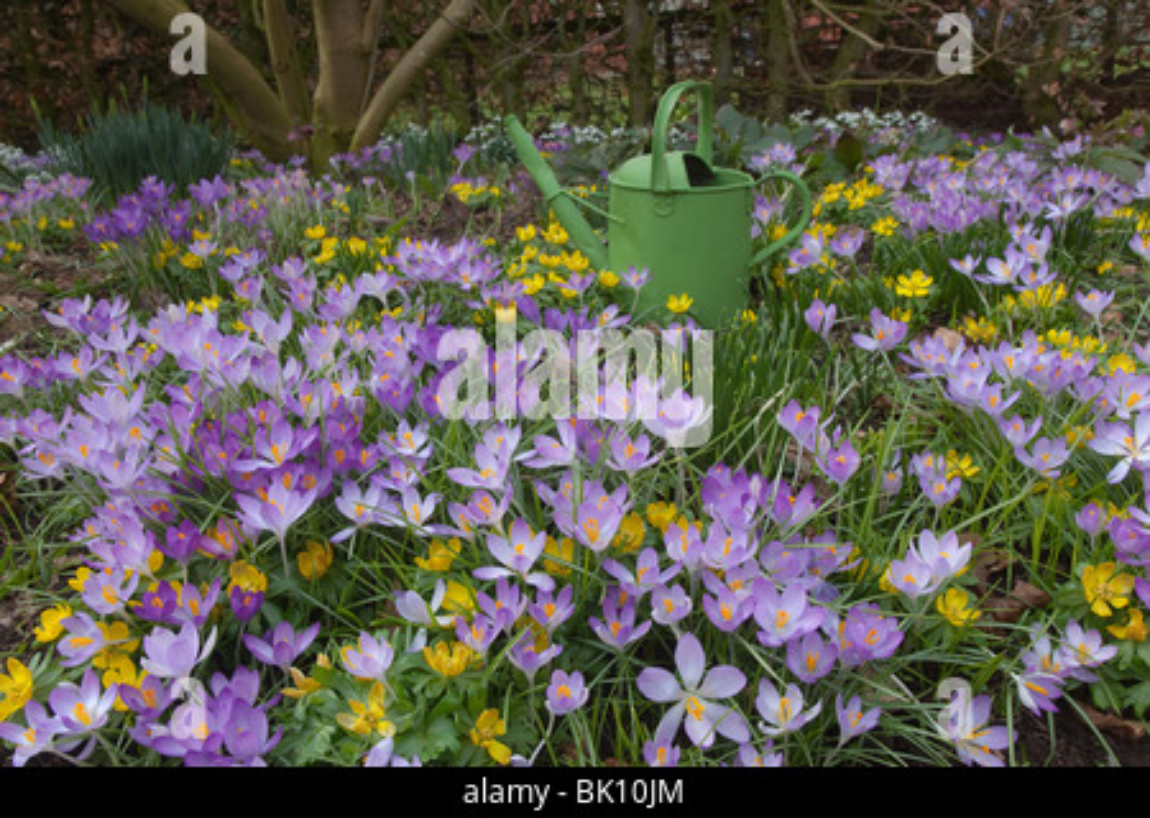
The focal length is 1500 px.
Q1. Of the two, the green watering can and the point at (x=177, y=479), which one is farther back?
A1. The green watering can.

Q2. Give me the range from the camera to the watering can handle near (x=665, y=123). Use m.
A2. Around 1.69 m.

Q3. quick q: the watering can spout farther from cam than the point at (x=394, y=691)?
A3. Yes.

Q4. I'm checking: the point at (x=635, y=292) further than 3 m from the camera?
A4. No.

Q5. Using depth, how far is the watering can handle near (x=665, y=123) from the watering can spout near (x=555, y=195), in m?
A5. Around 0.26 m.

